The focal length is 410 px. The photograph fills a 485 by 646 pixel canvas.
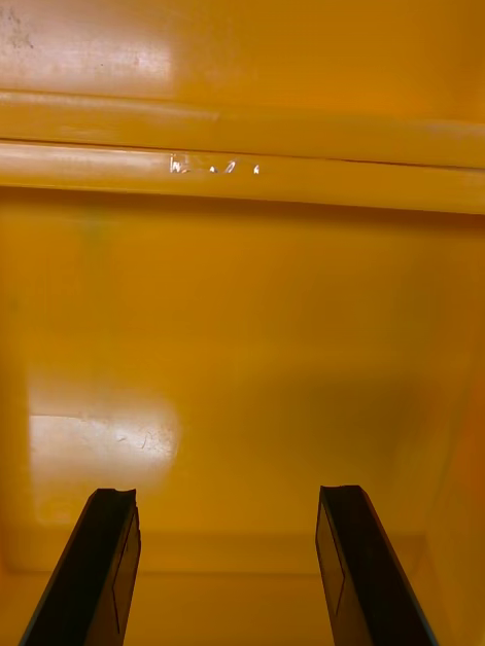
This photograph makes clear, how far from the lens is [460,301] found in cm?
23.0

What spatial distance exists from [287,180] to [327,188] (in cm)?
1.5

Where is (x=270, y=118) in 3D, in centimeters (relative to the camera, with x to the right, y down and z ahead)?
(0.9, -6.9, 13.5)

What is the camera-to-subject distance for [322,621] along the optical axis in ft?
0.92

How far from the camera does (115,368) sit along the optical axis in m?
0.23

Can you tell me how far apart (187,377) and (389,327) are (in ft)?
0.39

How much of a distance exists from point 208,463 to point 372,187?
7.66 inches

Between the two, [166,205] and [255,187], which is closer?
[255,187]

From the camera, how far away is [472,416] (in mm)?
253

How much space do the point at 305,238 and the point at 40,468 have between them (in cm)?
21.9

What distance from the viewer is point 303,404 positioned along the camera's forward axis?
0.25 metres

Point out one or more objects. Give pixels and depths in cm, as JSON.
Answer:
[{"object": "yellow plastic bin", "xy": [244, 300], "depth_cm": 22.3}]

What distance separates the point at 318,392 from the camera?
0.25 m

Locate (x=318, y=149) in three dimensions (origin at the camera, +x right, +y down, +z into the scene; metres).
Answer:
(0.026, -0.060, 0.138)

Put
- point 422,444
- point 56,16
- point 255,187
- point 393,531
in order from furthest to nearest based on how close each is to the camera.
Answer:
1. point 393,531
2. point 422,444
3. point 56,16
4. point 255,187

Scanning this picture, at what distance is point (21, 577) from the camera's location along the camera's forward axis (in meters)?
0.28

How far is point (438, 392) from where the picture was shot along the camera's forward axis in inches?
9.87

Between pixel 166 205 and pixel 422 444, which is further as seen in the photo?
pixel 422 444
